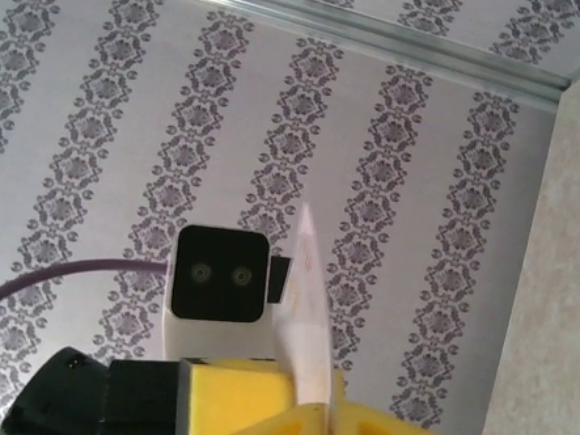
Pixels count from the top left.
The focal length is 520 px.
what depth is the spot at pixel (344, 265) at 69.7 cm
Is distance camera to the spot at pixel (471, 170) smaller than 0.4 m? no
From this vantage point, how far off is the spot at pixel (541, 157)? 70.8 cm
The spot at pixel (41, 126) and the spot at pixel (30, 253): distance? 17.5 cm
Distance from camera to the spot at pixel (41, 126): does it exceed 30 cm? yes
